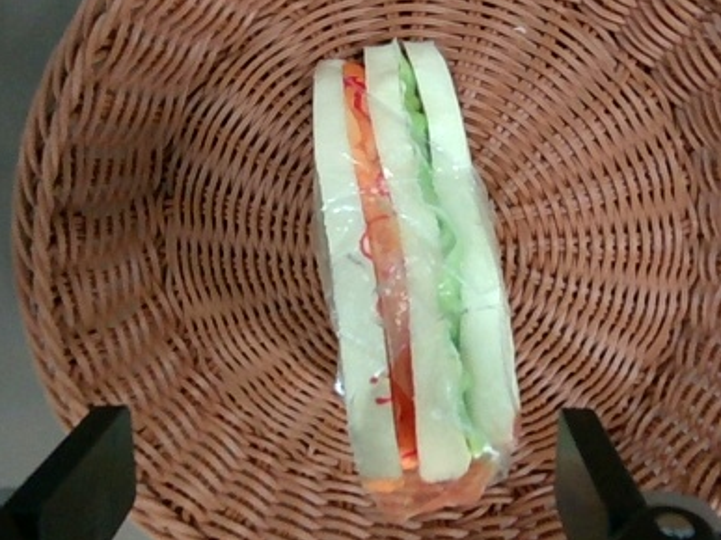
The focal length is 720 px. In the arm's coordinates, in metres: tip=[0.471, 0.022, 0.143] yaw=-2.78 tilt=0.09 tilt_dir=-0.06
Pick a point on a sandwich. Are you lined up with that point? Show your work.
Sandwich: at (412, 272)
Going straight down, the gripper lands at: (365, 372)
Offset right in the picture ≈ 0.012 m
Offset up in the picture ≈ 0.022 m
Picture right, in the arm's axes = (cos(yaw), sin(yaw)) = (cos(-2.78), sin(-2.78)) = (-0.935, -0.354)
Picture up, in the arm's axes = (-sin(yaw), cos(yaw)) = (0.354, -0.935)
Move = offset right × picture right + offset up × picture up = 0.012 × (-0.935, -0.354) + 0.022 × (0.354, -0.935) = (-0.003, -0.025) m
Target = tip + move = (0.471, 0.022) + (-0.003, -0.025) = (0.468, -0.003) m
Length of the move = √((-0.003)² + (-0.025)²) = 0.025 m
Lined up (within 0.02 m)? 0.025 ≥ 0.02, so no
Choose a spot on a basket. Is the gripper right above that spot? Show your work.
Basket: at (660, 216)
Going straight down, the gripper lands at: (365, 372)
Offset right in the picture ≈ 0.102 m
Offset up in the picture ≈ 0.024 m
Picture right, in the arm's axes = (cos(yaw), sin(yaw)) = (cos(-2.78), sin(-2.78)) = (-0.935, -0.354)
Picture up, in the arm's axes = (-sin(yaw), cos(yaw)) = (0.354, -0.935)
Move = offset right × picture right + offset up × picture up = 0.102 × (-0.935, -0.354) + 0.024 × (0.354, -0.935) = (-0.087, -0.059) m
Target = tip + move = (0.471, 0.022) + (-0.087, -0.059) = (0.384, -0.037) m
Length of the move = √((-0.087)² + (-0.059)²) = 0.105 m
Lined up (within 0.02 m)? 0.105 ≥ 0.02, so no
